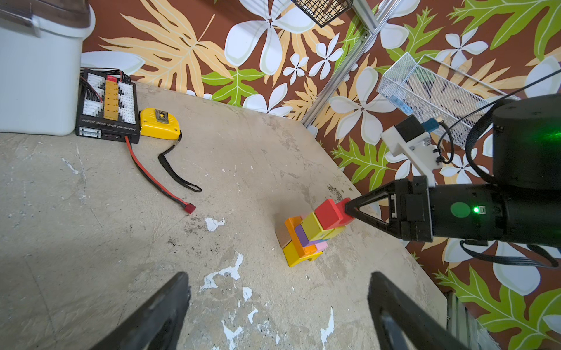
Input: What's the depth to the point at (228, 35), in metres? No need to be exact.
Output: 0.46
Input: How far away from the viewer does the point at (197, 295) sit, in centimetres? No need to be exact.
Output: 22
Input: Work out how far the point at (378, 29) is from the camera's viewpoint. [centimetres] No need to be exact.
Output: 68
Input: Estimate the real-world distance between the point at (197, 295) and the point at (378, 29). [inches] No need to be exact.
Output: 34
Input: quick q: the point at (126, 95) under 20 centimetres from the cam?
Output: Nope.
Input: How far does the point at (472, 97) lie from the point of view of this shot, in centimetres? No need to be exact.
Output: 53
